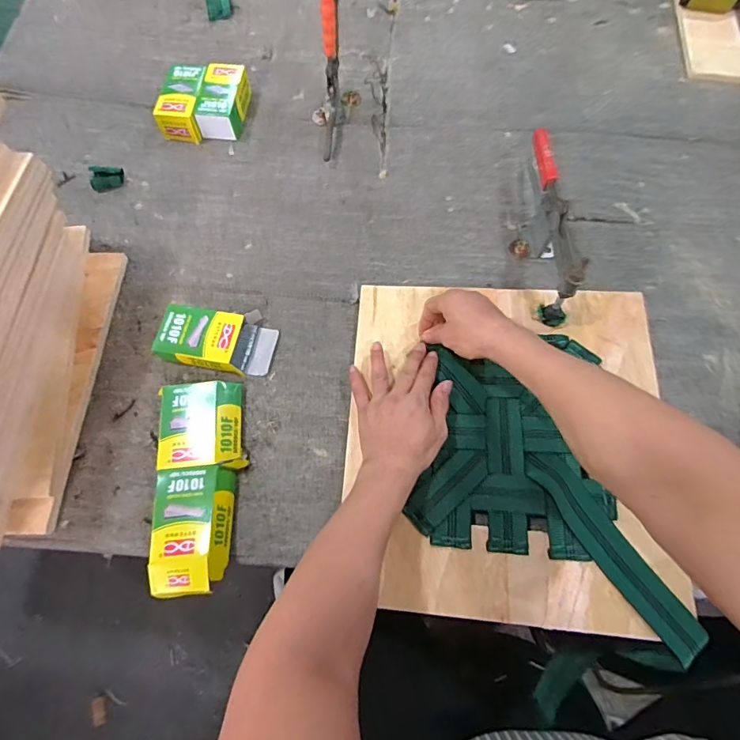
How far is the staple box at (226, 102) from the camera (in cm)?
77.7
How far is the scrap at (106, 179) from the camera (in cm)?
73.7
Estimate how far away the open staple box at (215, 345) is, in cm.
62.8
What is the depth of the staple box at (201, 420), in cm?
58.6
